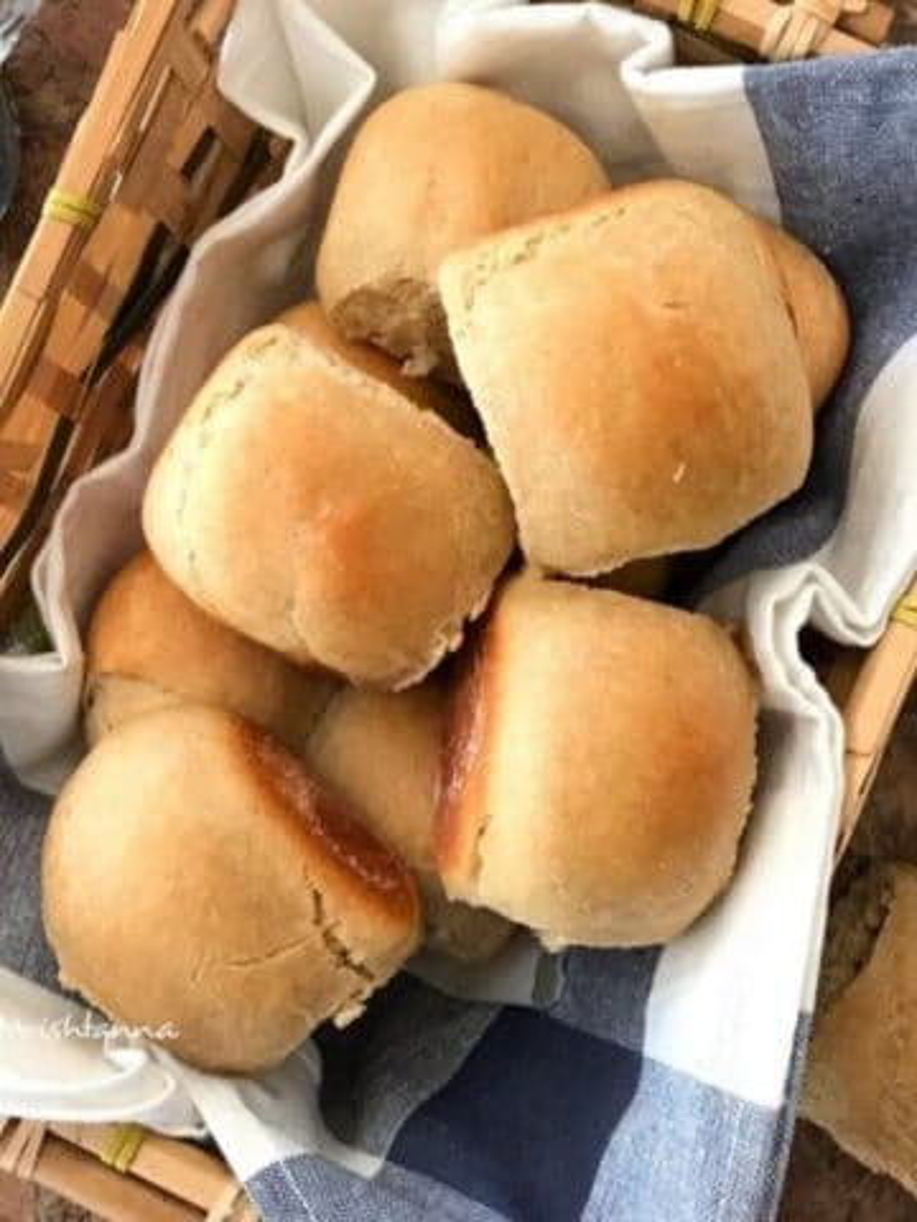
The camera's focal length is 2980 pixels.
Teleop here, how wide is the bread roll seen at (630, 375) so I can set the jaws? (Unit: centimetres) approximately 6.3 centimetres
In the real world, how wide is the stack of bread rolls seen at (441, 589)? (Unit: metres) approximately 0.119 metres
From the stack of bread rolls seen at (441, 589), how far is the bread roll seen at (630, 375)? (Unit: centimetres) approximately 5.2 centimetres
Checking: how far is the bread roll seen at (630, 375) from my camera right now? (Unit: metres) approximately 0.523 metres
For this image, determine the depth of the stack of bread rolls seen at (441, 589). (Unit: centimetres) approximately 53.9 centimetres
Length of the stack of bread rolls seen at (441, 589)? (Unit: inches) approximately 7.1 inches
